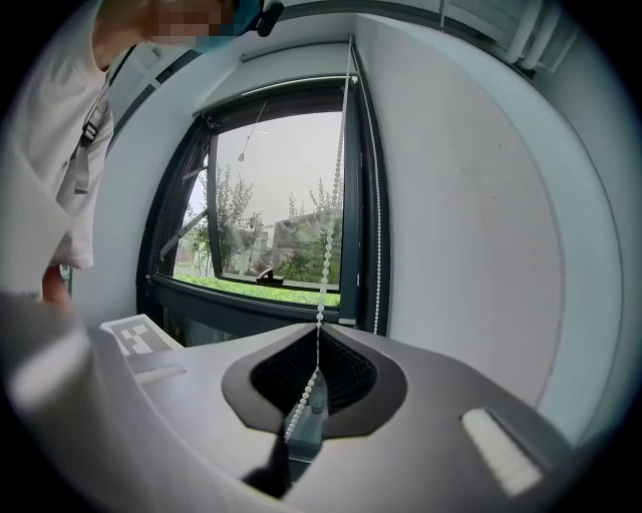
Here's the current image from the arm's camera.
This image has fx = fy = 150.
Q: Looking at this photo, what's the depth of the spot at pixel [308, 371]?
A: Around 8.8 centimetres
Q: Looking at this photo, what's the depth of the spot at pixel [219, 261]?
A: Around 69.1 centimetres
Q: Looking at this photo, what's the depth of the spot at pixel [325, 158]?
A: Around 53.1 centimetres
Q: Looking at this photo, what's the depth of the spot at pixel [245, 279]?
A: Around 68.8 centimetres
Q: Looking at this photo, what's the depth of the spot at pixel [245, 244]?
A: Around 65.5 centimetres
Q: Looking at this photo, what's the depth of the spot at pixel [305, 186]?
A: Around 56.6 centimetres
